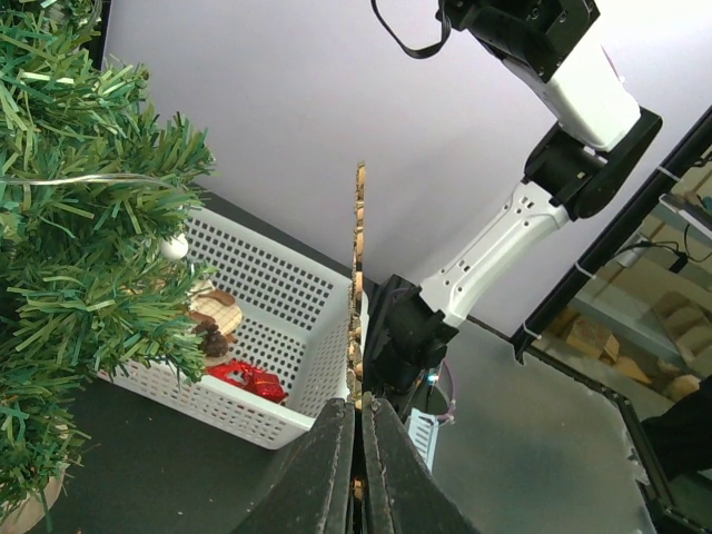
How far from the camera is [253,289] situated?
24.16 inches

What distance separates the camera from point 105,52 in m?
0.85

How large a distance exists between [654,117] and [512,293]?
0.47m

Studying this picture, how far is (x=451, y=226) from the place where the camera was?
33.44 inches

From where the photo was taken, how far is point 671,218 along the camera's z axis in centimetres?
70.1

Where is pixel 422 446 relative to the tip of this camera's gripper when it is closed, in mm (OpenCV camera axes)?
(84, 198, 474)

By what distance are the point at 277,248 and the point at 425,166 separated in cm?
35.3

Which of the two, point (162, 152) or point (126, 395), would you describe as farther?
point (126, 395)

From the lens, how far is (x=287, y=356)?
58.9 centimetres

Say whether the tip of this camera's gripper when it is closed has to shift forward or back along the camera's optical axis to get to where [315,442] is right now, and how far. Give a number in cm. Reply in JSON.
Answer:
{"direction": "back", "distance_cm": 2.5}

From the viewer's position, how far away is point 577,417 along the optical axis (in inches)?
31.28

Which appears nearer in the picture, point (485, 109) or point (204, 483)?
point (204, 483)

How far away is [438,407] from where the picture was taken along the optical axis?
0.65 meters

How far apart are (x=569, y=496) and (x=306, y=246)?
0.63m

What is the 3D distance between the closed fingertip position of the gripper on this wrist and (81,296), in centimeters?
13.5

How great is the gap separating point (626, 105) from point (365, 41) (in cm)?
46.2

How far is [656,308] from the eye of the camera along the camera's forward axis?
233.8cm

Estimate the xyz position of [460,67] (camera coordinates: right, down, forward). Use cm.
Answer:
(16.9, -33.5, 72.0)

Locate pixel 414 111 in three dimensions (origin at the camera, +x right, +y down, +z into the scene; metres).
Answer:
(0.100, -0.279, 0.769)

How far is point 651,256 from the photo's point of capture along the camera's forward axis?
2.510 feet

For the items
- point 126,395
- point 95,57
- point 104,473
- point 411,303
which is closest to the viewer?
point 104,473

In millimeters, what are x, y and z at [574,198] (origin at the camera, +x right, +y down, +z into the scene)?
(240, -79, 481)

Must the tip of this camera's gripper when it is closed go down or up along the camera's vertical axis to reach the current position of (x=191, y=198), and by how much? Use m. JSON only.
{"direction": "up", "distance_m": 0.067}

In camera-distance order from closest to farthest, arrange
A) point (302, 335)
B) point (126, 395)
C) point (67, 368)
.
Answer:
point (67, 368)
point (126, 395)
point (302, 335)

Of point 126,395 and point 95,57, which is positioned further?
point 95,57

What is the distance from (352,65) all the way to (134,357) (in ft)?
2.30

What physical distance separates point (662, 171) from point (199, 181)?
85.7 centimetres
